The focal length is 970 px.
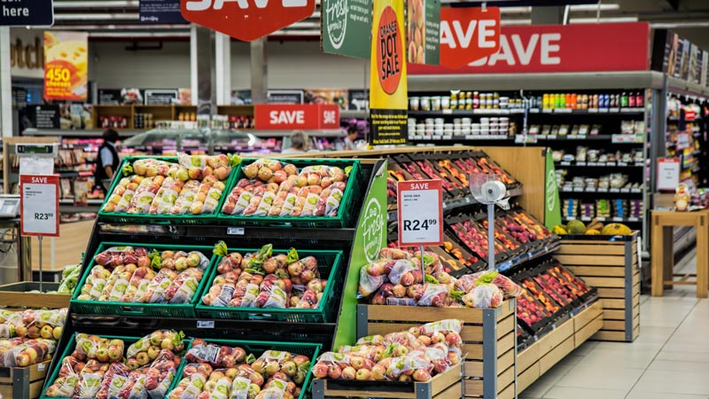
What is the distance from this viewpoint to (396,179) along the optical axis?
247 inches

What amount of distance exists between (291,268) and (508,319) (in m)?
1.22

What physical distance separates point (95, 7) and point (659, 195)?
631 inches

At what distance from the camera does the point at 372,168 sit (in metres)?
4.89

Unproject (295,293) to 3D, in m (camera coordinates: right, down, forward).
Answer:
(-0.27, 0.43, 4.49)

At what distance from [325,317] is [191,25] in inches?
713

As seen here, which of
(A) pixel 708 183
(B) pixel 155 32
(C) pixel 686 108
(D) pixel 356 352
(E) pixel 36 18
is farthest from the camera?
(B) pixel 155 32

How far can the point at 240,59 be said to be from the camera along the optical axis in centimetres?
3028

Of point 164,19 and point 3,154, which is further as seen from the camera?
point 164,19

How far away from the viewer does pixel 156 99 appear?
25.7 m

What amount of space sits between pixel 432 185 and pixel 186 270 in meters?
1.26

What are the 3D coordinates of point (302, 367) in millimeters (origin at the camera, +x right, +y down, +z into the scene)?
(-225, 727, 4223)

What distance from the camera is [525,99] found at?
11250mm

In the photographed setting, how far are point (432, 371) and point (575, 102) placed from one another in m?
7.34

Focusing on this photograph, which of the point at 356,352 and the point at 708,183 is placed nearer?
the point at 356,352

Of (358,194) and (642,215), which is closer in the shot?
(358,194)

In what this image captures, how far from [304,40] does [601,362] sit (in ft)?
78.2

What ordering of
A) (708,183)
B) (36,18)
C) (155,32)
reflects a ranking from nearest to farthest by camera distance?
(36,18)
(708,183)
(155,32)

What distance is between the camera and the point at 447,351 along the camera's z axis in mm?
4348

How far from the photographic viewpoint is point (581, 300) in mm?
7527

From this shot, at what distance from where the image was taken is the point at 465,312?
4.60 meters

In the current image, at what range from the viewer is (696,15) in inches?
972

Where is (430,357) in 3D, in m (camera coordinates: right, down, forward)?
(0.32, 0.67, 4.14)
